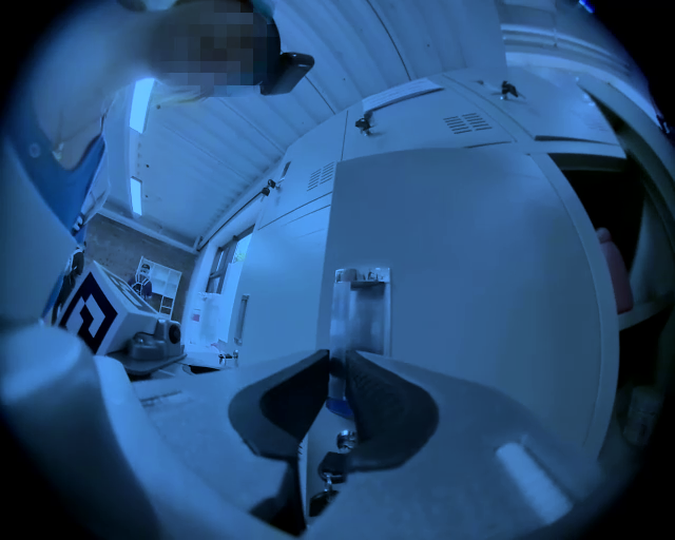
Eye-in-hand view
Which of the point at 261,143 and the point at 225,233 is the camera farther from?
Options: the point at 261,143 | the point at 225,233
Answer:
the point at 225,233
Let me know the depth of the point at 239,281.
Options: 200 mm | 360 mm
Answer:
360 mm
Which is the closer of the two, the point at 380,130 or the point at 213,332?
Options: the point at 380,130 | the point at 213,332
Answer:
the point at 380,130
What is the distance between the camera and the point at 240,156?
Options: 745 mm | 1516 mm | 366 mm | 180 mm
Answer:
1516 mm
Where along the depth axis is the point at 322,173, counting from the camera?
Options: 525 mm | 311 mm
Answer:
311 mm
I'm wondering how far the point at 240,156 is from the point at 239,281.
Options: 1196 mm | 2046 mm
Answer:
2046 mm
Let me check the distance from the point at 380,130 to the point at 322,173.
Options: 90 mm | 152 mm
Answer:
152 mm
